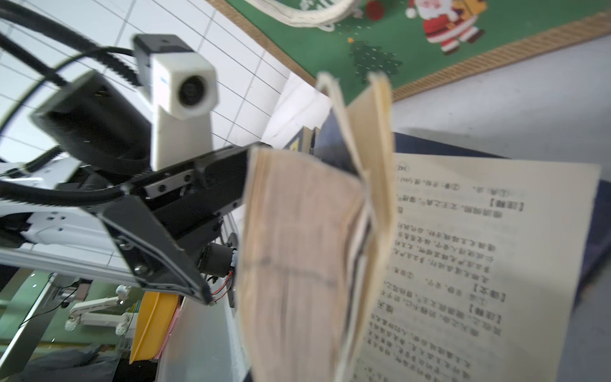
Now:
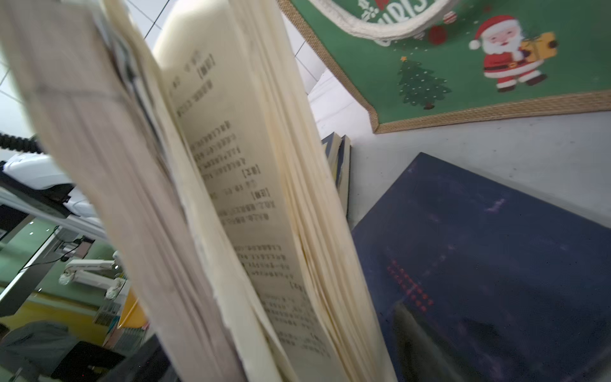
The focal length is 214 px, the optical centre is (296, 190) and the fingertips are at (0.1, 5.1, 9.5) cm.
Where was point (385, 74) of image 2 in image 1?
[338, 59]
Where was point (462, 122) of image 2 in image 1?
[418, 92]
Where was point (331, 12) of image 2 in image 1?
[267, 7]
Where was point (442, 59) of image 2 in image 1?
[386, 33]
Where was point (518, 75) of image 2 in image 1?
[459, 35]
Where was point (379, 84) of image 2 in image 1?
[334, 70]
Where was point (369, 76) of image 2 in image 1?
[323, 63]
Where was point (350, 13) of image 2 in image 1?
[286, 5]
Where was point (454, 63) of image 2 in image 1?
[398, 35]
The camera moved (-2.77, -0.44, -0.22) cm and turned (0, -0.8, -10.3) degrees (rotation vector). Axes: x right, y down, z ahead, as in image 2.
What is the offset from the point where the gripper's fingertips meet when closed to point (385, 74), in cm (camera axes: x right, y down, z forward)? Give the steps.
Same point in image 1: (338, 59)
Lens distortion: small, but non-square pixels can throw off triangulation
Depth by eye ≈ 25.3 cm
Right of the camera ≈ 10.6 cm
Down from the camera ≈ -12.8 cm
From the fingertips = (right, down, depth) - fingertips = (10.6, -12.8, 25.3) - (0.1, 5.1, 9.5) = (10.5, -17.9, 15.8) cm
Is that point where the fingertips would close? no
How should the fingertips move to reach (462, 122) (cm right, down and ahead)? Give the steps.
Same point in image 1: (418, 92)
Lens distortion: small
Corrected for the turn = (418, 92) rotated by (0, 0.8, 10.3) degrees = (438, 115)
Shift in x = 438 - 462 = -24 px
Pixels from centre = 438 - 296 = 142 px
Depth = (focal length * move right - pixels from centre * move ahead) / shift = (214 * (-2.77) - 142 * (-0.22)) / (-24) = (-592.78 - (-31.24)) / (-24) = -561.54 / (-24) = 23.4 cm
Right of the camera ≈ 18.2 cm
Down from the camera ≈ -7.0 cm
From the fingertips = (right, down, depth) - fingertips = (18.2, -7.0, 23.4) - (0.1, 5.1, 9.5) = (18.1, -12.1, 13.9) cm
Is that point where the fingertips would close? no
